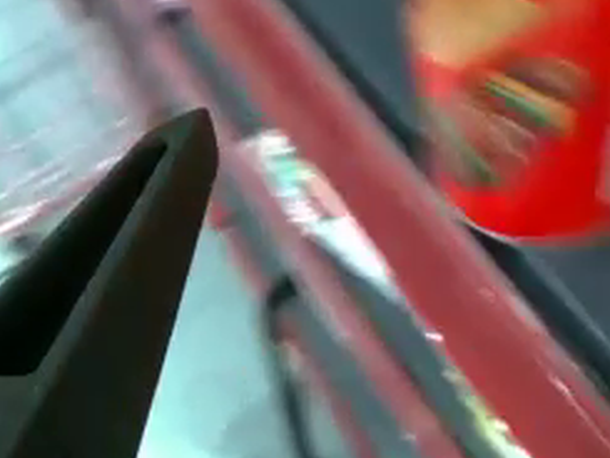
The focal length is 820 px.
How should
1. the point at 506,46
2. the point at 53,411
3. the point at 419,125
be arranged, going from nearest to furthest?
the point at 53,411 → the point at 506,46 → the point at 419,125

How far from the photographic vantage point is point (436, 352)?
235 millimetres

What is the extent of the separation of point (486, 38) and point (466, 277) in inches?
3.21

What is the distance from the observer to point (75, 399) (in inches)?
3.51

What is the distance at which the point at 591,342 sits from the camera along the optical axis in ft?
0.683

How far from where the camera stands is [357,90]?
27.0cm

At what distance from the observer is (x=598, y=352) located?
206 mm

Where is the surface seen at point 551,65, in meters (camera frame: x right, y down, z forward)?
(0.052, -0.034, 0.167)

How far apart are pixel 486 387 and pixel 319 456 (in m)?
0.915

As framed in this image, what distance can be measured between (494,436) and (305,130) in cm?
11.3

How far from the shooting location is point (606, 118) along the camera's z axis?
0.180 meters

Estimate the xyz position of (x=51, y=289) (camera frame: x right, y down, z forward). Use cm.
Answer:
(-2.6, 0.6, 9.6)

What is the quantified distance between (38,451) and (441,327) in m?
0.163

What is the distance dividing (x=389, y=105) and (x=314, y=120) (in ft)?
0.081

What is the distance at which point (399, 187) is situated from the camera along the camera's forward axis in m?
0.247

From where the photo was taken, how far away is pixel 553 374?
0.681ft

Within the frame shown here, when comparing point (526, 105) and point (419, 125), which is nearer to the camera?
point (526, 105)

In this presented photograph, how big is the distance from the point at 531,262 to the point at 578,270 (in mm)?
13

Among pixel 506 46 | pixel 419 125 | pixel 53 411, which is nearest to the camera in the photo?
pixel 53 411

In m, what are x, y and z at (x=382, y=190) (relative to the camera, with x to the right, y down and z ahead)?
(0.024, -0.011, 0.249)

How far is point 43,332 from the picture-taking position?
0.305ft

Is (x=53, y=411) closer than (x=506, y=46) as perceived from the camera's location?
Yes
